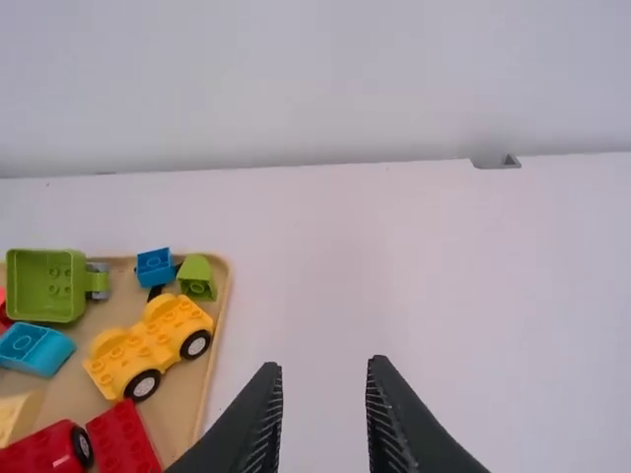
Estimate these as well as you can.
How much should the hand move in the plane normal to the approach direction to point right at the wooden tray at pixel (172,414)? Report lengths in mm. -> The in-plane displacement from the gripper axis to the wooden tray at pixel (172,414) amounts to 115mm to the left and 172mm down.
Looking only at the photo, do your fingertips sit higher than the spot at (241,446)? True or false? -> True.
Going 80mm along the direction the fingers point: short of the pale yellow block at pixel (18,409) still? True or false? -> true
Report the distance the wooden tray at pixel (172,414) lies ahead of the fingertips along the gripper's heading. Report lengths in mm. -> It's 131mm.
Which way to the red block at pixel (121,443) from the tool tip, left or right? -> I'm going with left.
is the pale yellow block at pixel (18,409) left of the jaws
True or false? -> true
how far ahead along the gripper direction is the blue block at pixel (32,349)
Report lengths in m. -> About 0.166m.
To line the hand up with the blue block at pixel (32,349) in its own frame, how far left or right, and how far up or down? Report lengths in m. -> The in-plane displacement from the gripper axis to the blue block at pixel (32,349) amounts to 0.235m to the left and 0.141m down.
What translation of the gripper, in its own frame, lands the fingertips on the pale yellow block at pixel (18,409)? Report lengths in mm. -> The gripper should go 225mm to the left, 163mm down and 127mm forward.
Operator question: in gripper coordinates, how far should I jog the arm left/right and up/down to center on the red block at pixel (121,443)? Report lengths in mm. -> Aligning the claw with the red block at pixel (121,443) in the gripper frame takes 135mm to the left and 161mm down.
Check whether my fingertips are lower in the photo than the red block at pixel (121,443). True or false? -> False.
